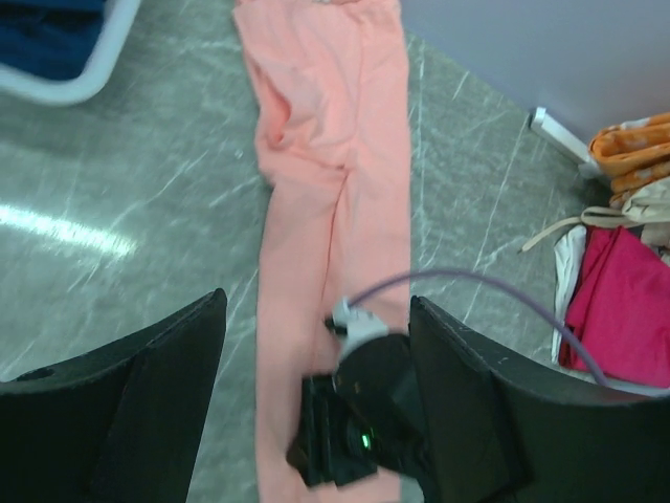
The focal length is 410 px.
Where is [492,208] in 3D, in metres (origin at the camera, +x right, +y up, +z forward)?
(0.248, 0.072, 0.636)

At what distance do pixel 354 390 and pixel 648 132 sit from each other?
56.9 centimetres

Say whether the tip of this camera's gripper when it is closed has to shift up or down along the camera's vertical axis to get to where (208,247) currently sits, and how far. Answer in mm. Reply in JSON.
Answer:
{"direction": "up", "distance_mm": 24}

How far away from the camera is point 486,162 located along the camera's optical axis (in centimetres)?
63.8

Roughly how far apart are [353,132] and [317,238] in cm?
14.5

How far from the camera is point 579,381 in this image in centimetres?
7.7

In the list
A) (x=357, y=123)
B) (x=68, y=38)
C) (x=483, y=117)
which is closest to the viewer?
(x=68, y=38)

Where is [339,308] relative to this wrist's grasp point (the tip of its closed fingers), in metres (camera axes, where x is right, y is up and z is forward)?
(0.012, -0.034, 0.243)

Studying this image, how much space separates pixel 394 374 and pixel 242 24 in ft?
1.346

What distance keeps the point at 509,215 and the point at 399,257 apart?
9.31 inches

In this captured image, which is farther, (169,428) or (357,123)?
(357,123)

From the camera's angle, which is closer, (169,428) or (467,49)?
(169,428)

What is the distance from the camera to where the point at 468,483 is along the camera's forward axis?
0.084 m

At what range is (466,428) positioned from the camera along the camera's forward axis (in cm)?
8.6

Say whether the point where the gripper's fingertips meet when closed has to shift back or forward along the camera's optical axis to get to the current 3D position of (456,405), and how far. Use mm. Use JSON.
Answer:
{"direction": "back", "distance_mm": 57}

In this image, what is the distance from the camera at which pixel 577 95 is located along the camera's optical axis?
2.110ft

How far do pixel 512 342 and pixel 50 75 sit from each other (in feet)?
2.139

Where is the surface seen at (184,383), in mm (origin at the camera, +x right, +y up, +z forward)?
(-40, -34, 109)

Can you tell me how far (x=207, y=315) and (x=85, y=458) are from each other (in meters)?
0.062

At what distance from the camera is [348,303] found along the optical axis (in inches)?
15.68

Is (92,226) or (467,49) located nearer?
(92,226)

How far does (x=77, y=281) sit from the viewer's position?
1.192 ft

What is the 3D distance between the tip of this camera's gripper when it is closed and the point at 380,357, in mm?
144

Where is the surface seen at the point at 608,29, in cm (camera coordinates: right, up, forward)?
(35.3, 28.7, 52.0)

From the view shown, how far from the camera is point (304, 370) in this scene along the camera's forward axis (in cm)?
45.7

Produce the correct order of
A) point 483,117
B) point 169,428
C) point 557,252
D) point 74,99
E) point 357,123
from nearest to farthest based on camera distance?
1. point 169,428
2. point 74,99
3. point 357,123
4. point 483,117
5. point 557,252

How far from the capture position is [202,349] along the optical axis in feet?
0.403
